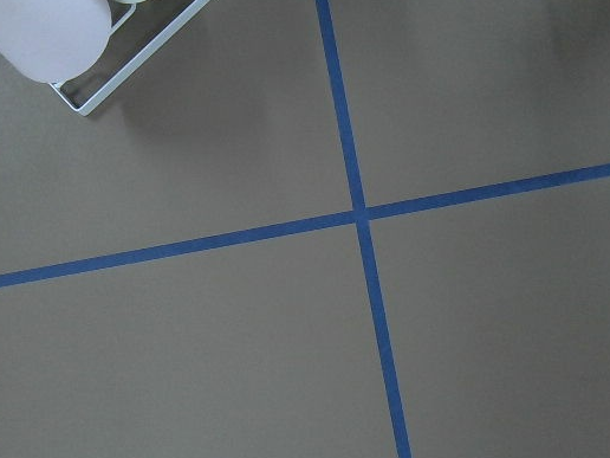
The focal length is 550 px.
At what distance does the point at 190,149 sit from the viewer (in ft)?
1.445

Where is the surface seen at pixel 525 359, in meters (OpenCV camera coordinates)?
(0.168, 0.100, 0.422)

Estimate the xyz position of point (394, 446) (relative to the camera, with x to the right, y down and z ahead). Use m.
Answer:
(0.069, 0.168, 0.422)

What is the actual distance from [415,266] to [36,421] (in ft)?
1.078

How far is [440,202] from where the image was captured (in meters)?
0.431

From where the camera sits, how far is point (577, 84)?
1.421ft

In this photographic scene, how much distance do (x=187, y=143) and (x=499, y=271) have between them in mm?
264

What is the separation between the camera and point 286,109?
44.0 cm

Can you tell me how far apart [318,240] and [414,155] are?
100 mm

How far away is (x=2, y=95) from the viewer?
448mm

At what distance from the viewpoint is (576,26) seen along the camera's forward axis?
43.6 cm

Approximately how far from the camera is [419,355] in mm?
425

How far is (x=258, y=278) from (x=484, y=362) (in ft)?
0.609

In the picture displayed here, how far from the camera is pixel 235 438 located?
426mm

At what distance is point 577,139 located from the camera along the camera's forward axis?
0.431 m

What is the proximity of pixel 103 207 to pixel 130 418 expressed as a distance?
170mm

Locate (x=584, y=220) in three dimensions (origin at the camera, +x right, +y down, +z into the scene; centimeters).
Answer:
(21.3, -0.6, 42.7)

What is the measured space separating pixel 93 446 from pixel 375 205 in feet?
0.970
